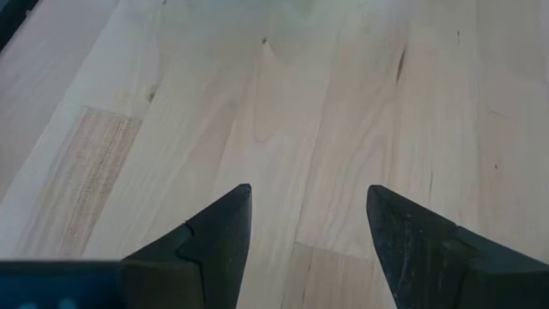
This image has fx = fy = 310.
**What is the distance between the camera and the spot at pixel (446, 246)?**
0.065 m.

**Camera-to-spot at pixel (103, 130) range?**
0.164 m.

**Does the spot at pixel (10, 238) or the spot at pixel (465, 159) sit farther from the camera?**
The spot at pixel (465, 159).

**Can you tell how far the spot at pixel (18, 151) is from the camera?**
0.156 m.

**does the spot at pixel (281, 146) sit further than 0.4 m away from the lens
(yes/no)**
No.

**From the camera, how far is the spot at pixel (258, 209)?**
0.156 m.

